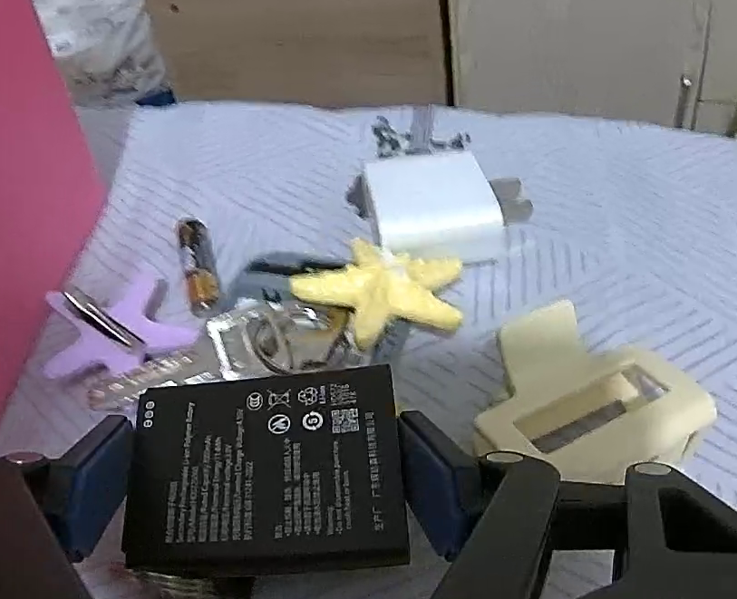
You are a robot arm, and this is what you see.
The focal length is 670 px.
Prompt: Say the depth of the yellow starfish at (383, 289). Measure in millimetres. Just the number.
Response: 187

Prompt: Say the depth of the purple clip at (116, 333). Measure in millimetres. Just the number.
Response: 208

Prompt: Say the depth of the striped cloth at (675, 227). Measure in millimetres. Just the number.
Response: 233

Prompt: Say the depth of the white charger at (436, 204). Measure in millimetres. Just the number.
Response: 215

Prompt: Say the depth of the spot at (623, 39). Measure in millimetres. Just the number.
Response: 869

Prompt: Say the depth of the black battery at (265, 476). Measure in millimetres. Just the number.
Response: 118

